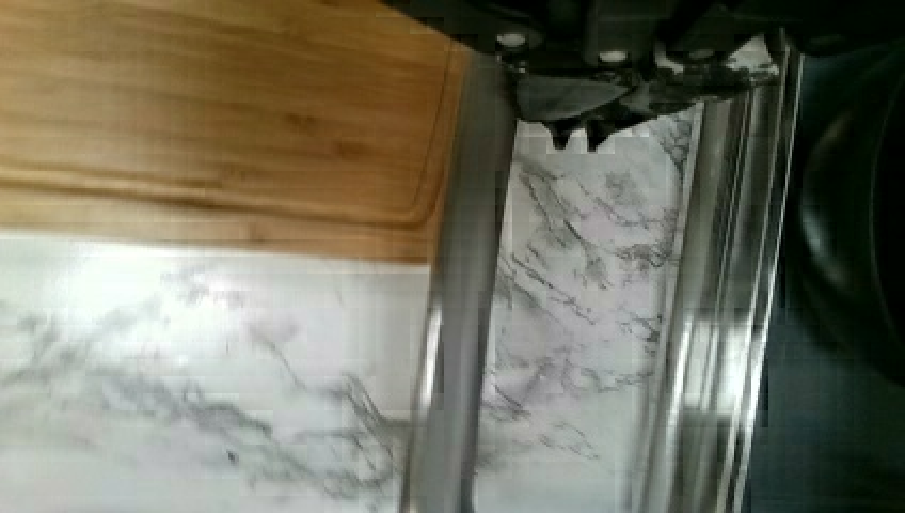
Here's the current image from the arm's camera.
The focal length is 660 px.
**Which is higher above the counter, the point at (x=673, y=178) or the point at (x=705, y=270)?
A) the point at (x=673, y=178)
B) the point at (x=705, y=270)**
B

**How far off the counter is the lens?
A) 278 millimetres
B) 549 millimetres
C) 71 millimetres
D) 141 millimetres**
A

